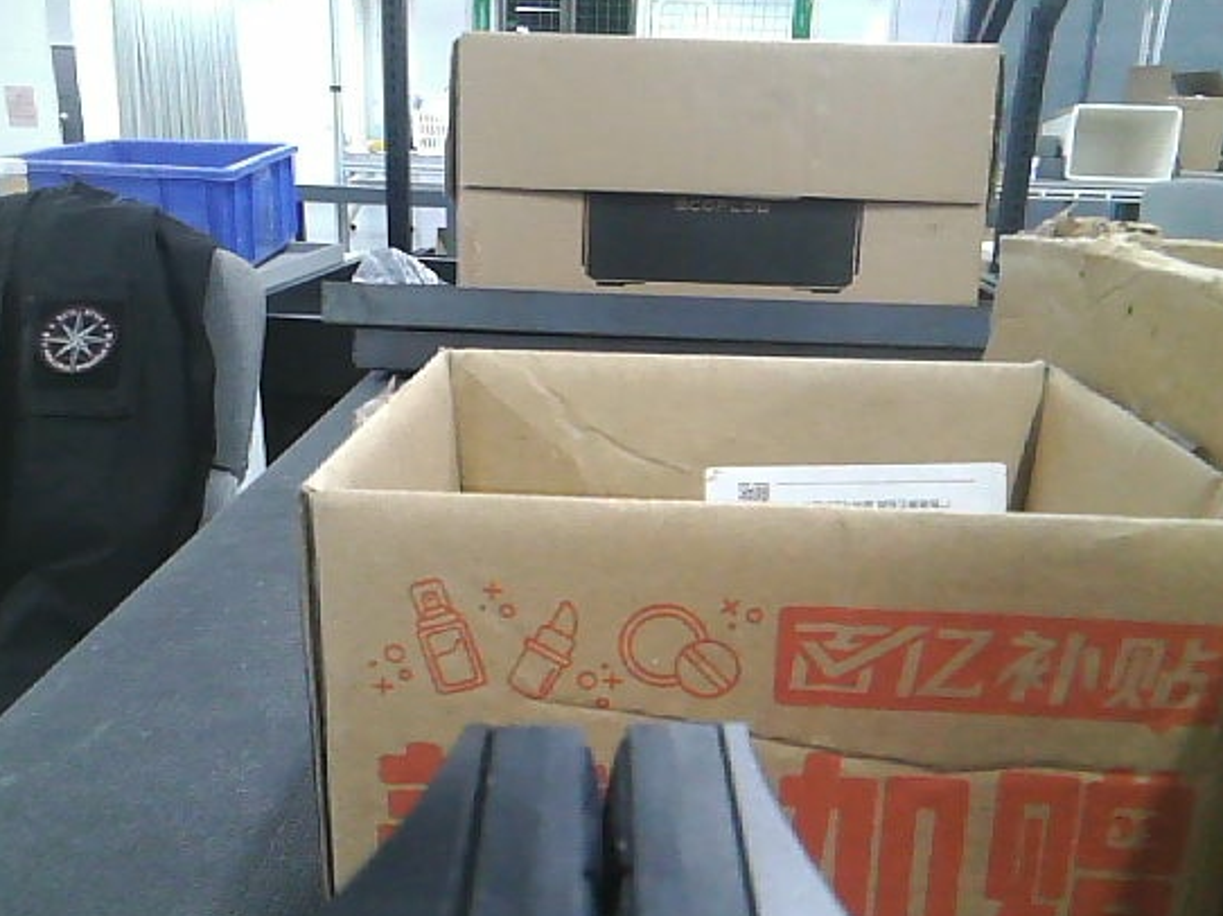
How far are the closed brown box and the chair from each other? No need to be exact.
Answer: About 0.75 m.
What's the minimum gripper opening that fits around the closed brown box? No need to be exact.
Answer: About 0.19 m.
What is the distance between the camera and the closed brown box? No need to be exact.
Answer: About 0.90 m.
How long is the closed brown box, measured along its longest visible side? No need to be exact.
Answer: About 0.44 m.
